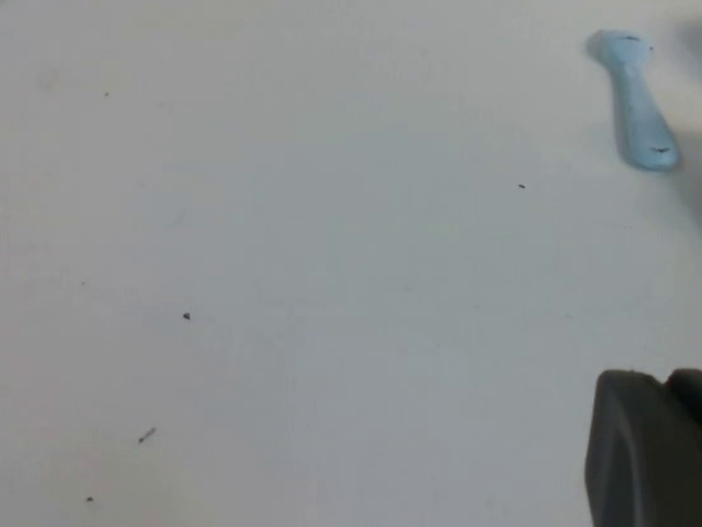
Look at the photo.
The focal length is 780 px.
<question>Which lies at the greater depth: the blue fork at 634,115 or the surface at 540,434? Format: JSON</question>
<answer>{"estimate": "blue fork at 634,115"}</answer>
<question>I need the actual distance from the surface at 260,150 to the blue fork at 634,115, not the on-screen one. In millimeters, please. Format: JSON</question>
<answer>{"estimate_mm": 190}</answer>
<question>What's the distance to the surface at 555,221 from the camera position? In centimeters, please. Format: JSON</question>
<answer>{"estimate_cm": 33.6}</answer>
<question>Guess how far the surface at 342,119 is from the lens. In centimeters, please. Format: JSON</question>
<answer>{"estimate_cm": 38.2}</answer>
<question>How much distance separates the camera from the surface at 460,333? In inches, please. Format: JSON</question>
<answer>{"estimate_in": 11.5}</answer>
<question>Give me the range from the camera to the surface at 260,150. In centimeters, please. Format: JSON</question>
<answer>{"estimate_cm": 36.0}</answer>
